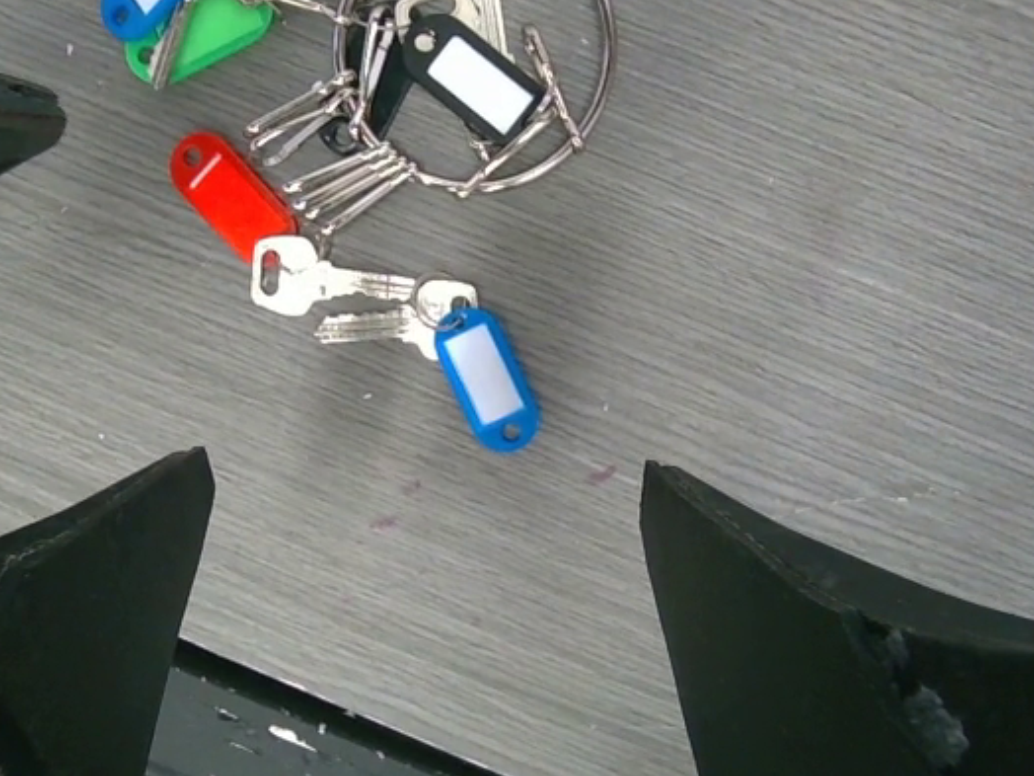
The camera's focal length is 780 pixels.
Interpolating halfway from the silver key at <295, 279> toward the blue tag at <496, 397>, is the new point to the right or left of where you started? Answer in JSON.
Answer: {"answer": "right"}
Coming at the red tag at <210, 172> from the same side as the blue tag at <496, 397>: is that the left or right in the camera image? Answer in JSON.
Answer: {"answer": "right"}
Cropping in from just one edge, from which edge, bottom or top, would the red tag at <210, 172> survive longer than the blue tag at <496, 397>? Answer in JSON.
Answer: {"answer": "bottom"}
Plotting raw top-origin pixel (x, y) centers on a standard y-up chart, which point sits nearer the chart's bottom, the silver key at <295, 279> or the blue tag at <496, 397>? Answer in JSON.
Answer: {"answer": "the silver key"}
